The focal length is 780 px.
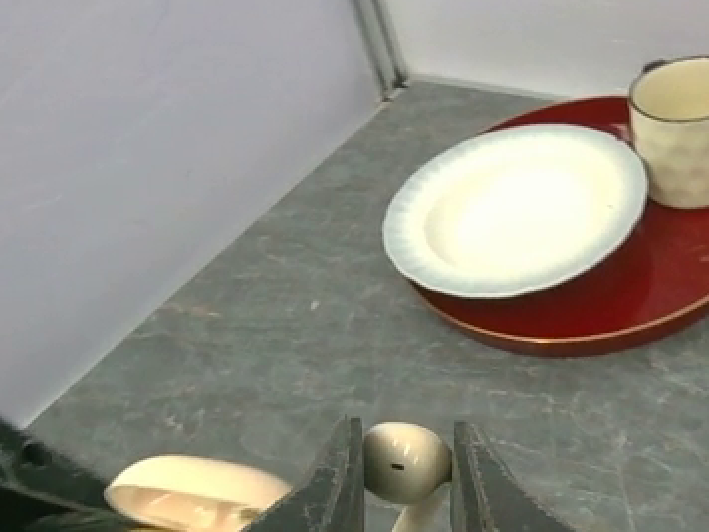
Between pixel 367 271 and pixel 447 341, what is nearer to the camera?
pixel 447 341

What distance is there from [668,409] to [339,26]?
599 millimetres

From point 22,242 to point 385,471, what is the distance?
0.649 metres

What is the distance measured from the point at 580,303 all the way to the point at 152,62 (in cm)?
45.8

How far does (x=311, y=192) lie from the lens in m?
0.800

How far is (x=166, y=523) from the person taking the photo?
21.0 cm

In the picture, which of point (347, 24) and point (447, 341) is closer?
point (447, 341)

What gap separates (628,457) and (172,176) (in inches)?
20.93

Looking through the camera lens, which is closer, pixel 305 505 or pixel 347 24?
pixel 305 505

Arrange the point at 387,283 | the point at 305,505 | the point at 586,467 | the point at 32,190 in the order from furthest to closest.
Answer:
the point at 32,190
the point at 387,283
the point at 586,467
the point at 305,505

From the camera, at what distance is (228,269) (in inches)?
29.34

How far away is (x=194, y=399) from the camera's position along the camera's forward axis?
0.626 metres

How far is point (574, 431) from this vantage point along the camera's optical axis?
19.11 inches

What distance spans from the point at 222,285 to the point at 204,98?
0.202 metres

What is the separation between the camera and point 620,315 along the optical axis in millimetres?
538

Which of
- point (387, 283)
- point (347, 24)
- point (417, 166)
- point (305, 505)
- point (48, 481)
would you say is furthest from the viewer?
point (347, 24)

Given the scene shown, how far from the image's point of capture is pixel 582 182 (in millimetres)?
621

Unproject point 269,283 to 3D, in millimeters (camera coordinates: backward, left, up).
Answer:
(-707, 74, -17)

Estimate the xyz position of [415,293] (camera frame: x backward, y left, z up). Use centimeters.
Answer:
(-63.5, -5.0, -2.3)

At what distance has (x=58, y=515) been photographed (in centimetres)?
22.2

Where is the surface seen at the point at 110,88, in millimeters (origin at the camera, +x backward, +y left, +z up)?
(-738, 218, 158)

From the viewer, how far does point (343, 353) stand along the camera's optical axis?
610mm

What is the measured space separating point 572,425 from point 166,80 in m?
0.509
